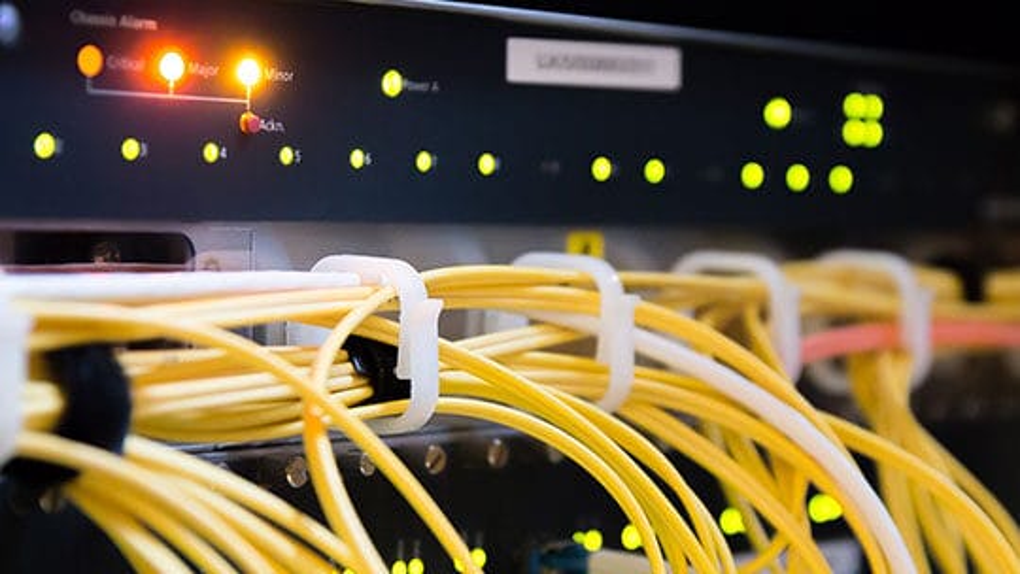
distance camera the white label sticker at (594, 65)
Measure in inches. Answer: Approximately 26.7 in
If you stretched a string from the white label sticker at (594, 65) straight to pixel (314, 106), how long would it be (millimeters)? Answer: Approximately 95 mm
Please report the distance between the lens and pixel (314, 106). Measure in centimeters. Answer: Approximately 63.2 cm
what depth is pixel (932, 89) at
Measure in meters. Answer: Approximately 0.759 m
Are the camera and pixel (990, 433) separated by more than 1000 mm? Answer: No
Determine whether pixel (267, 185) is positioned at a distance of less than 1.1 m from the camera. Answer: Yes
